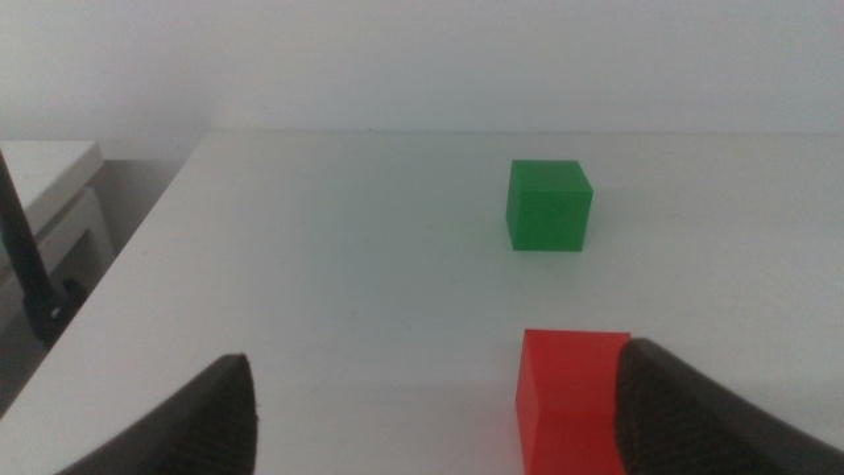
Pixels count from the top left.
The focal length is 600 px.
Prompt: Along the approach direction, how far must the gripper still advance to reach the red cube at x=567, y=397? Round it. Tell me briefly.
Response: 4 inches or so.

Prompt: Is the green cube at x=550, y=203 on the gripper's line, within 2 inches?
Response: No

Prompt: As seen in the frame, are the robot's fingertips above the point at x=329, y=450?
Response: Yes.

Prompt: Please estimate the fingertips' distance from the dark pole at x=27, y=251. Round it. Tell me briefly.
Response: About 17 inches straight-line.

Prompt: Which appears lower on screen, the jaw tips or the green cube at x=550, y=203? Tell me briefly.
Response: In the picture, the jaw tips appear lower than the green cube at x=550, y=203.

